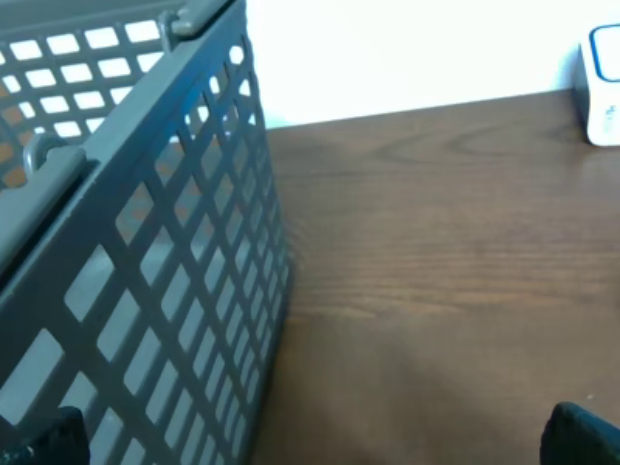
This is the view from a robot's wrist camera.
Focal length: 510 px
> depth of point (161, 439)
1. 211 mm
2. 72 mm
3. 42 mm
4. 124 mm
1
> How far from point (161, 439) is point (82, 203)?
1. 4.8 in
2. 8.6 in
1
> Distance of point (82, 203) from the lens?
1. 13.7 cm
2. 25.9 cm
1
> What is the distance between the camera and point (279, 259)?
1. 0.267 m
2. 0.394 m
2
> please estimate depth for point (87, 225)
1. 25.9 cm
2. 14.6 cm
2
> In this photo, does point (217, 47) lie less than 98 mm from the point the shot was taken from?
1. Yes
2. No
2
